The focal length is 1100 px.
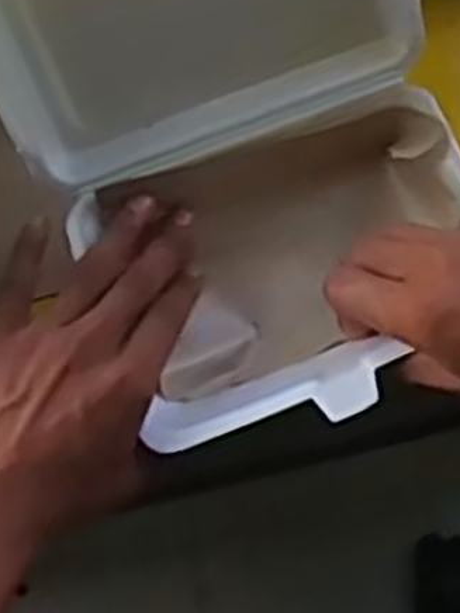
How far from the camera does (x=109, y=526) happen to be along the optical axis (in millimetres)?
1301

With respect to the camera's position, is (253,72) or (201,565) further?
(201,565)

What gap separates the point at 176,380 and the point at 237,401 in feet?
0.130

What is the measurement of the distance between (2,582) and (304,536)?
2.974ft

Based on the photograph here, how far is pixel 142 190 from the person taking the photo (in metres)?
0.524

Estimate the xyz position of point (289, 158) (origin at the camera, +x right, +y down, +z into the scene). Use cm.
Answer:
(2.9, -7.2, 53.3)

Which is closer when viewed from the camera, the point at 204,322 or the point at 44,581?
the point at 204,322

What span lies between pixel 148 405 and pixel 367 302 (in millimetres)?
105

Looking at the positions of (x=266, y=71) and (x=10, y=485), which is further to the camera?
(x=266, y=71)

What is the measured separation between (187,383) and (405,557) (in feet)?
2.807

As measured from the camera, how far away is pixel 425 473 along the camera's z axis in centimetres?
130.5

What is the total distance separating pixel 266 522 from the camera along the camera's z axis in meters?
1.301

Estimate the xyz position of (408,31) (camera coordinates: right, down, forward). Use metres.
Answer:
(0.083, -0.128, 0.502)

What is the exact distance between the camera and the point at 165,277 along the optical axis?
1.696 feet

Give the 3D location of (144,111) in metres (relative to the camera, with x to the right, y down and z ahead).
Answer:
(-0.040, -0.092, 0.520)

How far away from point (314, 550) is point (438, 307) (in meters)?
0.903

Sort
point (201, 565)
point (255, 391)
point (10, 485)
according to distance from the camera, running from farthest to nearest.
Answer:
point (201, 565) → point (255, 391) → point (10, 485)

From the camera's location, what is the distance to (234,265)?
1.766 feet

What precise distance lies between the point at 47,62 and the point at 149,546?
89.5cm

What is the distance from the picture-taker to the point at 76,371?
1.556 feet

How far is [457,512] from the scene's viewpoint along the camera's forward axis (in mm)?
1301

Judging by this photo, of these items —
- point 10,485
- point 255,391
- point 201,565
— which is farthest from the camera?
point 201,565

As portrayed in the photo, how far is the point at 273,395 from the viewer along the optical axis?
1.586 feet
